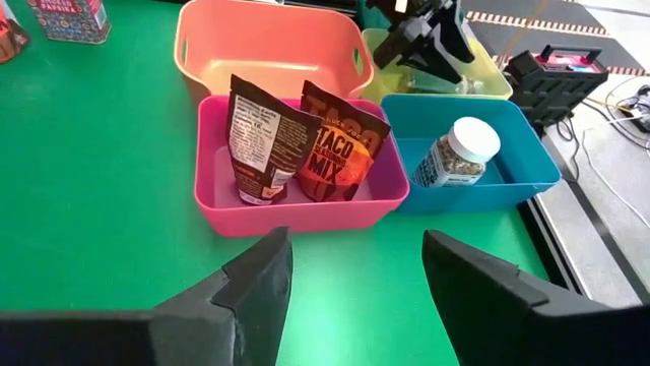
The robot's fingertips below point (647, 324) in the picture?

No.

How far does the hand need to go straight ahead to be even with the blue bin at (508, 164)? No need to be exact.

302 millimetres.

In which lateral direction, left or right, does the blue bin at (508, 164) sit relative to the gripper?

Right.

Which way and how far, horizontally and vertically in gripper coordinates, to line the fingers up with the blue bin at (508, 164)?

Right by 213 millimetres; down by 65 millimetres.

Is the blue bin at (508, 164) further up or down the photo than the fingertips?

Up.

